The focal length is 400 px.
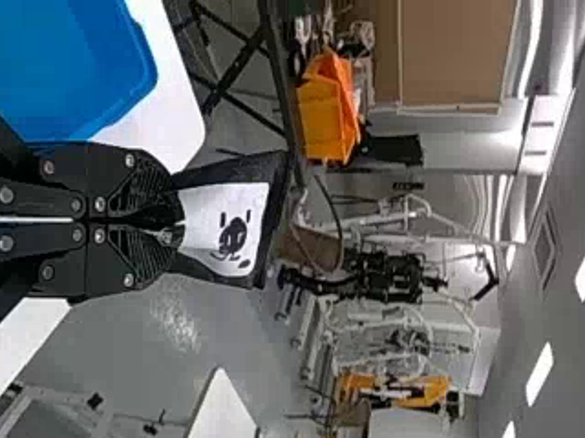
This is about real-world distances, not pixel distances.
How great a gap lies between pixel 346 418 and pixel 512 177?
3401mm

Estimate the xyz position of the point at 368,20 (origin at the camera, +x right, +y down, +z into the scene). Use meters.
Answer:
(0.617, -1.612, 3.188)

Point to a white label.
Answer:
(229, 229)

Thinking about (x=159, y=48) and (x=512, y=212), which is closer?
(x=159, y=48)

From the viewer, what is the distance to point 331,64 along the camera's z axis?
4.332 ft

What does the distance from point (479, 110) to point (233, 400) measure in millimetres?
3417

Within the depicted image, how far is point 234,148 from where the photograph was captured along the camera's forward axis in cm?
257.2

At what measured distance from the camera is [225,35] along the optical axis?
2.346m

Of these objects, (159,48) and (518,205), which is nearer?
(159,48)

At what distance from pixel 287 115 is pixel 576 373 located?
415.5 cm

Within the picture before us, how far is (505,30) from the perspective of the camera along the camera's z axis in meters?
3.056

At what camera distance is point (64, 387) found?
1419 millimetres

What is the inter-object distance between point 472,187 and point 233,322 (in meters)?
3.632

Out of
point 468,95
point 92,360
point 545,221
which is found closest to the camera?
point 92,360

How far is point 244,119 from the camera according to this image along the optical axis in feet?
8.819

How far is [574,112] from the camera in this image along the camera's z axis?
3.924 meters

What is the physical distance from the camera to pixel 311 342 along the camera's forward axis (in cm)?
440.4

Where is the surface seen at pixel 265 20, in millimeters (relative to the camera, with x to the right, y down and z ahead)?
(-77, -577, 1148)
